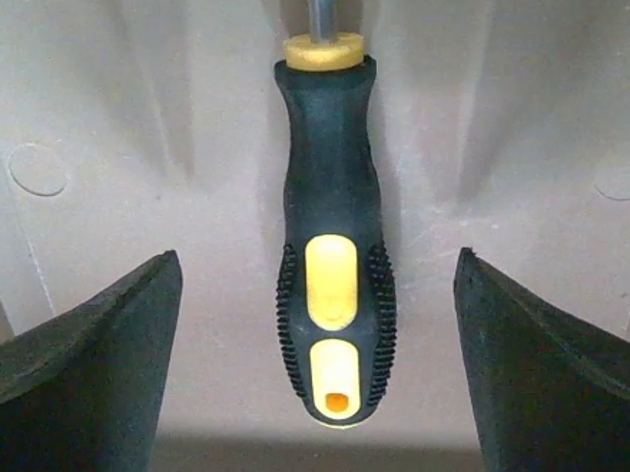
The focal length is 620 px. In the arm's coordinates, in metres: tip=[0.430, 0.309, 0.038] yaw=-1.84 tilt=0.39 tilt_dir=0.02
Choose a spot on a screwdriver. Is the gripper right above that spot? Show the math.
Screwdriver: at (337, 309)
Spot straight below the gripper: (316, 264)
Gap right in the picture ≈ 0.006 m
Gap up in the picture ≈ -0.006 m
Picture right, in the arm's axes = (cos(yaw), sin(yaw)) = (cos(-1.84), sin(-1.84)) = (-0.266, -0.964)
Picture up, in the arm's axes = (-sin(yaw), cos(yaw)) = (0.964, -0.266)
Move = gap right × picture right + gap up × picture up = 0.006 × (-0.266, -0.964) + (-0.006) × (0.964, -0.266) = (-0.007, -0.004) m
Target = tip + move = (0.430, 0.309) + (-0.007, -0.004) = (0.423, 0.305) m
Distance to move = √((-0.007)² + (-0.004)²) = 0.008 m
Lined up (within 0.02 m)? 0.008 < 0.02, so yes
